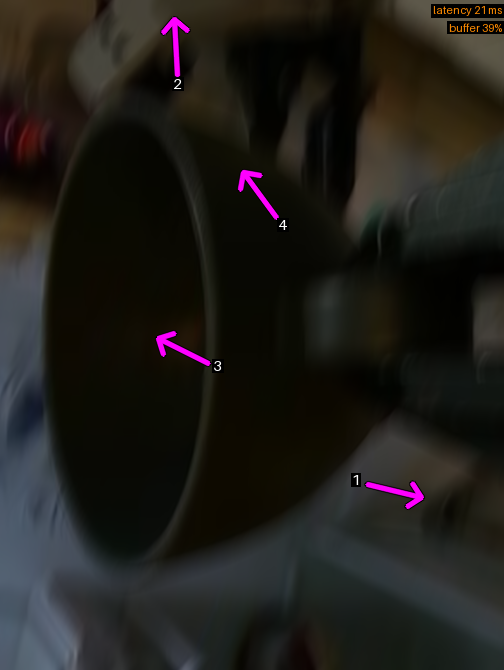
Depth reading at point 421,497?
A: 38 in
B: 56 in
A: 38 in
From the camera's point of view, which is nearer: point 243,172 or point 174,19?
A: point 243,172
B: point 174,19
A: point 243,172
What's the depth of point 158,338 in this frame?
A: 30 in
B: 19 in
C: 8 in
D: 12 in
C: 8 in
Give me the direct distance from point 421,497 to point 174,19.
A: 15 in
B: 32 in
B: 32 in
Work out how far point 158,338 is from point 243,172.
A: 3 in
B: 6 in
A: 3 in
